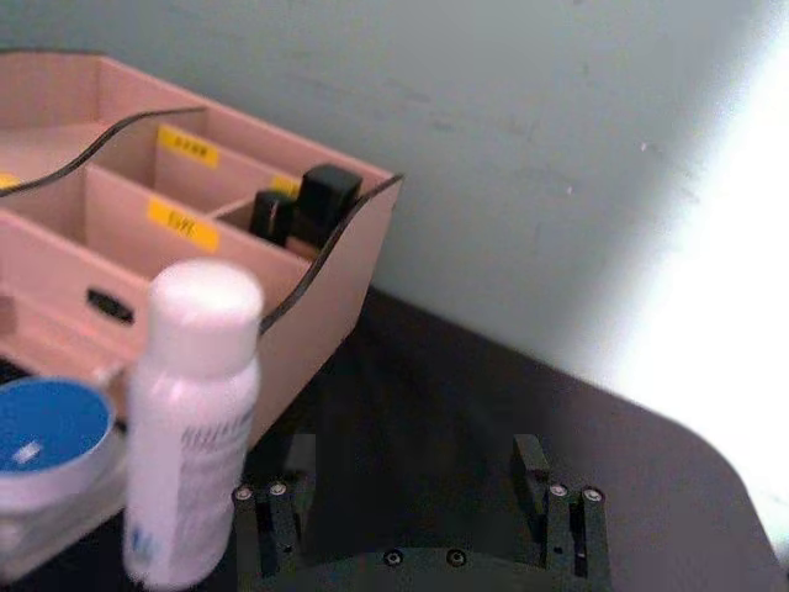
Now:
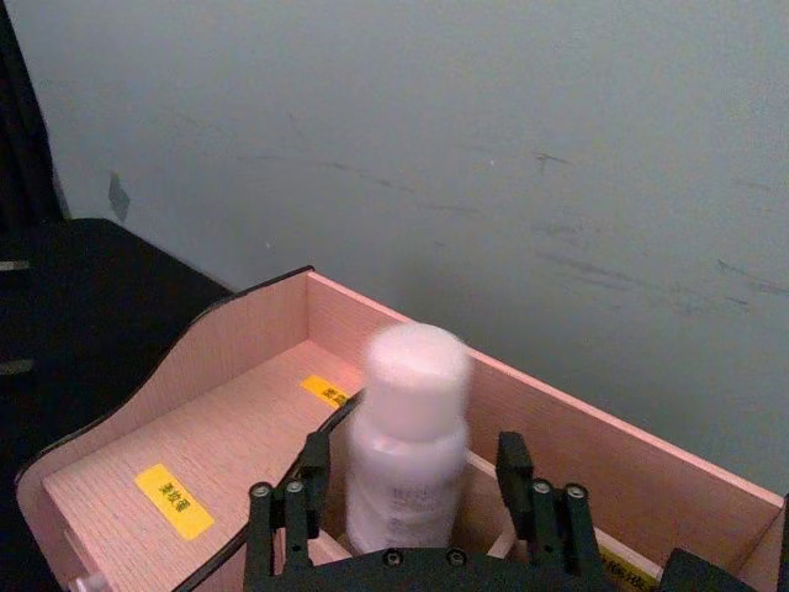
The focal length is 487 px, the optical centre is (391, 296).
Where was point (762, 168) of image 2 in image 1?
[410, 15]
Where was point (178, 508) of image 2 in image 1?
out of view
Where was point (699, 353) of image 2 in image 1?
[383, 143]
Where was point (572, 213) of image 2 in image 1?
[310, 42]
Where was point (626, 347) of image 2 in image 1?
[343, 143]
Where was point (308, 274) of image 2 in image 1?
[100, 58]
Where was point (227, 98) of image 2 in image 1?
out of view
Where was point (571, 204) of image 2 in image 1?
[309, 34]
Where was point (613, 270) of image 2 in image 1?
[335, 85]
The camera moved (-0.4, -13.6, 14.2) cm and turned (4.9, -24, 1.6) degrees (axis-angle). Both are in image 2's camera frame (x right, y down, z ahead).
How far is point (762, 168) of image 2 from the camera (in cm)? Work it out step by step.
Match in image 1: (410, 15)
Lens distortion: small
With the camera's turn undone = (410, 15) rotated by (-4.9, 24, -1.6) degrees = (616, 39)
Disparity in x = 616 - 762 = -146 px
Pixels from centre = 616 - 391 = 225 px
Depth = (focal length * move right - pixels from centre * move ahead) / disparity = (487 * (-0.4) - 225 * 14.2) / (-146) = (-194.8 - 3195) / (-146) = -3389.8 / (-146) = 23.2 cm
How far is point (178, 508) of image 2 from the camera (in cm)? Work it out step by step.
Match in image 1: out of view, so can't triangulate
Depth by eye ≈ 22.5 cm
